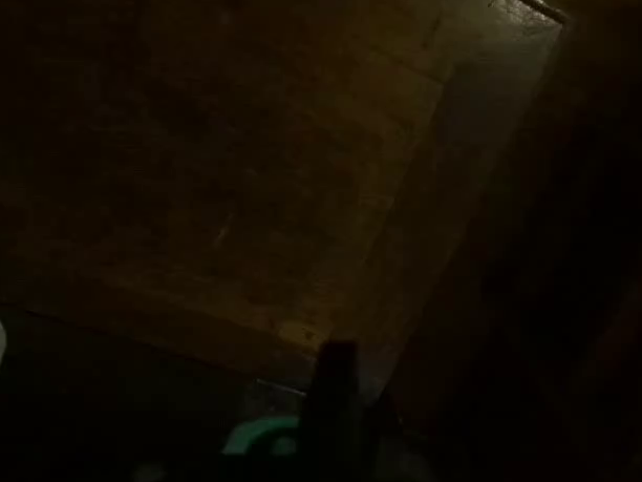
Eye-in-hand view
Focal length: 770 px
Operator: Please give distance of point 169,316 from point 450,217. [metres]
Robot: ~0.217m
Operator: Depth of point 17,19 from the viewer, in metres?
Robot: Estimated at 0.496m.
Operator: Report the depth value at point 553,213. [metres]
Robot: About 1.327m.
